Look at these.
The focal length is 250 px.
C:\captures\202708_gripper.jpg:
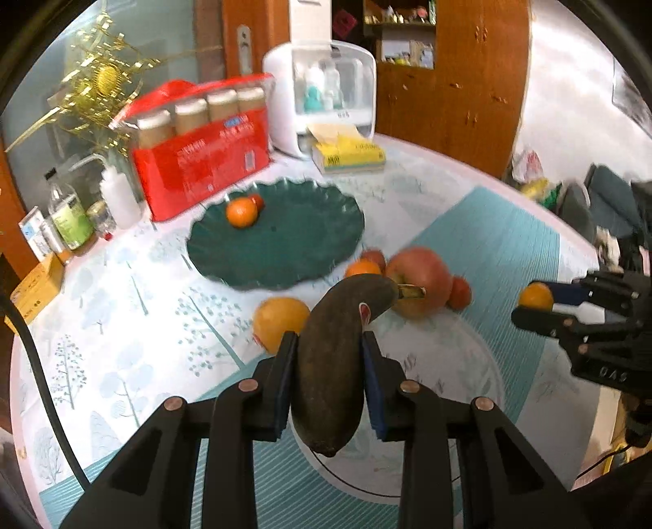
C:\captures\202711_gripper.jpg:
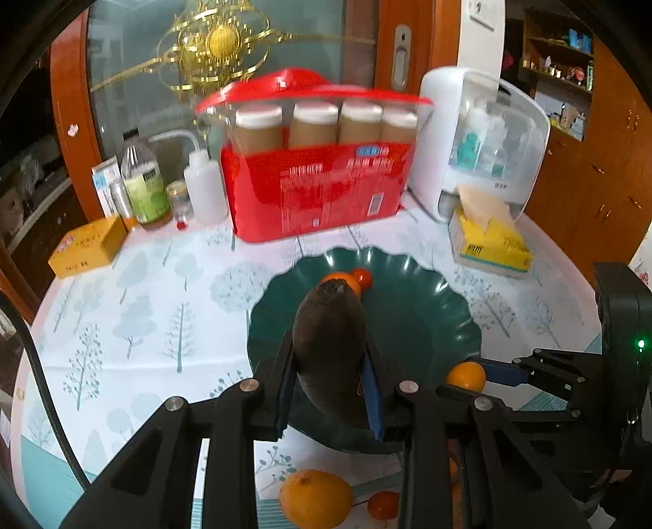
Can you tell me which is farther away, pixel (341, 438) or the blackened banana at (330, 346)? pixel (341, 438)
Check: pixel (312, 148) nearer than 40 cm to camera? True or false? true
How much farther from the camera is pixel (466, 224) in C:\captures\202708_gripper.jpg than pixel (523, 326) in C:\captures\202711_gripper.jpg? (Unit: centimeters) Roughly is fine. 10 cm
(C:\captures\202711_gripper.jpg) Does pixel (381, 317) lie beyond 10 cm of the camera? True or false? true
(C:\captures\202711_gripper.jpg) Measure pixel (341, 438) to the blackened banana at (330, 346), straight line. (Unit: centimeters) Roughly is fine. approximately 13 cm
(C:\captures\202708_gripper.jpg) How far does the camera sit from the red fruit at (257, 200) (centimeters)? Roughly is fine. approximately 37 cm
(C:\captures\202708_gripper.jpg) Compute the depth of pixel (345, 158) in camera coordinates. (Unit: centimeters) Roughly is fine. approximately 45 cm
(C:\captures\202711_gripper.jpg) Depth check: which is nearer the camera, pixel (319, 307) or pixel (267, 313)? pixel (319, 307)
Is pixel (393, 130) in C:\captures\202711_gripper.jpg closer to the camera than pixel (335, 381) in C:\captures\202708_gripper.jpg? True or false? false
